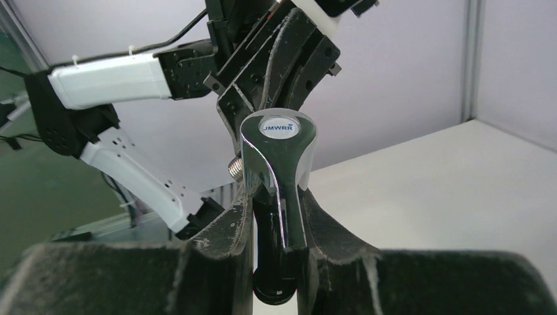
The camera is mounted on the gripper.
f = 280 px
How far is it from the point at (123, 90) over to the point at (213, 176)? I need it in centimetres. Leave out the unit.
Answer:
48.6
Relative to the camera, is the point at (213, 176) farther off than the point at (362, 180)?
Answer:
yes
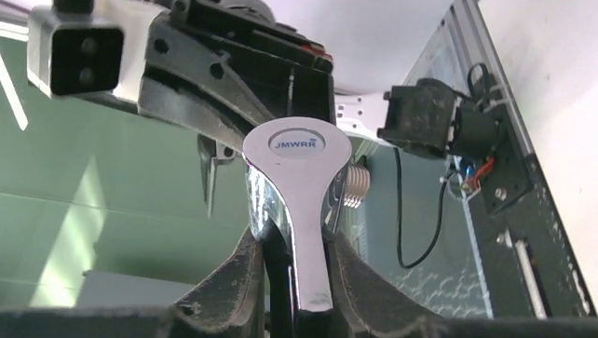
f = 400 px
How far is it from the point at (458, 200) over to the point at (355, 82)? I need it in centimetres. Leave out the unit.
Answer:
38.6
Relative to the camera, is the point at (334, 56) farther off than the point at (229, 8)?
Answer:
yes
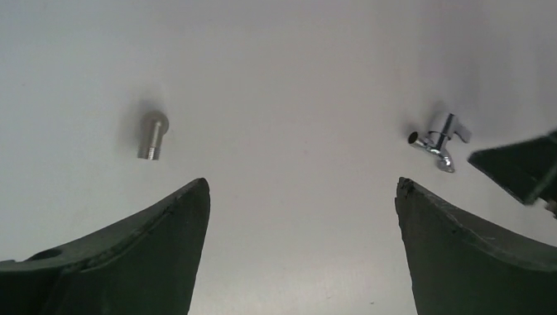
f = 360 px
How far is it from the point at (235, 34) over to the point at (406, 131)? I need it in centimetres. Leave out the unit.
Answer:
23.5
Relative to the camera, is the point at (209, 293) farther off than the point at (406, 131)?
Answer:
no
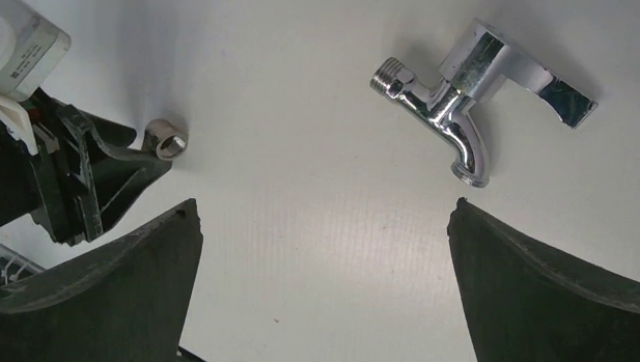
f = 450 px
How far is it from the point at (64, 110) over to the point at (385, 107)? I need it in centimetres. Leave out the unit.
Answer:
18.0
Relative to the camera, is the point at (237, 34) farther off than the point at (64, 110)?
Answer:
yes
